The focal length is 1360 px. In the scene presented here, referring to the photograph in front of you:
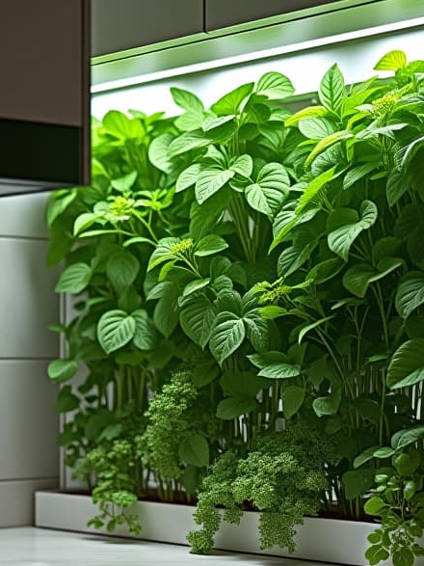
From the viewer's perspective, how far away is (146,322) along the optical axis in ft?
7.81

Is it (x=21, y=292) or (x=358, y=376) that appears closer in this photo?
(x=358, y=376)

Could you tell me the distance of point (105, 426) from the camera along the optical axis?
2464mm

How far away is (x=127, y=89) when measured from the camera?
2.61 meters

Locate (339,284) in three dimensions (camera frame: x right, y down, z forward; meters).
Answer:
(0.20, 0.00, 2.13)

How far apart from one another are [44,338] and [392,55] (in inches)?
37.4

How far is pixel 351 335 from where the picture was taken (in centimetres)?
209

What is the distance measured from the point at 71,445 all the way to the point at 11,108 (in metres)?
0.94

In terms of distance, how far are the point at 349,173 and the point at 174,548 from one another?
0.72 metres

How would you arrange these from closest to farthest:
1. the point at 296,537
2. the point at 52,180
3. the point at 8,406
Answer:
the point at 52,180 < the point at 296,537 < the point at 8,406

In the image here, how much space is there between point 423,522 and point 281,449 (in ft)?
0.92

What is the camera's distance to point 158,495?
8.00 ft

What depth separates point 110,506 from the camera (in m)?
2.45

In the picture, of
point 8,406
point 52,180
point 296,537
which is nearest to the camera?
point 52,180

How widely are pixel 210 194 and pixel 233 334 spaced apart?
0.23m

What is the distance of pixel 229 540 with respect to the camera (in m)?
2.23

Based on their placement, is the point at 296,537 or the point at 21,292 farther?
the point at 21,292

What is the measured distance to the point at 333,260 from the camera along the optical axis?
6.76ft

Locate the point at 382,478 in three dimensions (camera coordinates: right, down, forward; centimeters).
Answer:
(24, 28, 194)

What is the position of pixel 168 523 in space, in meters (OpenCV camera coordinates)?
(-0.08, 0.41, 2.34)

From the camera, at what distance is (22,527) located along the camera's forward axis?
2.58 metres

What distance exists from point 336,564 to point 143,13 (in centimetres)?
95

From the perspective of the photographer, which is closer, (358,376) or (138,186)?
(358,376)
